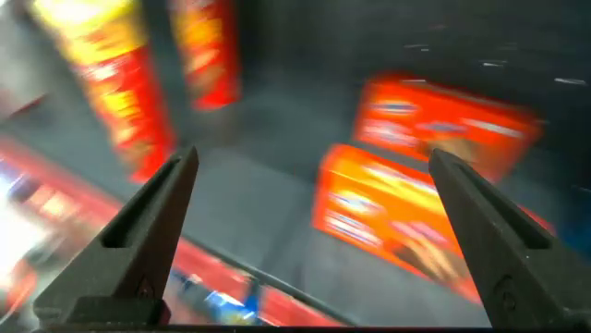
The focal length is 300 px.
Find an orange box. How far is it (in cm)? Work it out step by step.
Location: (419, 117)
Edges: (362, 101), (524, 150)
Span in the image = sqrt((524 - 362)^2 + (150 - 101)^2) = 169 px
True span: about 24.2 cm
Depth = focal length * true span / span in the image = 300 * 24.2 / 169 = 43.0 cm
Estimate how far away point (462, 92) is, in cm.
41.5
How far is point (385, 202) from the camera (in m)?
0.277
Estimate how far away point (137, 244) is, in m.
0.076
